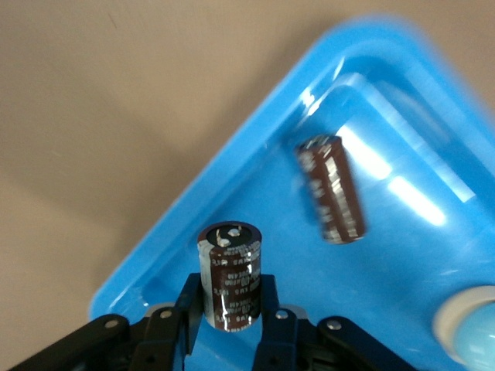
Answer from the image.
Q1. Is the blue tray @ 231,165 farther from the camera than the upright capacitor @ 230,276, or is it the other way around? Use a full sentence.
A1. Of the blue tray @ 231,165 and the upright capacitor @ 230,276, the more distant from the viewpoint is the blue tray.

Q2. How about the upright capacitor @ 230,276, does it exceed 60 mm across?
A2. no

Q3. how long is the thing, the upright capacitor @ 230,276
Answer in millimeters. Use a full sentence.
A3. The real-world length of the upright capacitor @ 230,276 comes to approximately 52 mm.

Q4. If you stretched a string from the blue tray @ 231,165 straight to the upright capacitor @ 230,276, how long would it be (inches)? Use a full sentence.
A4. The Euclidean distance from the blue tray @ 231,165 to the upright capacitor @ 230,276 measures 2.3 in.

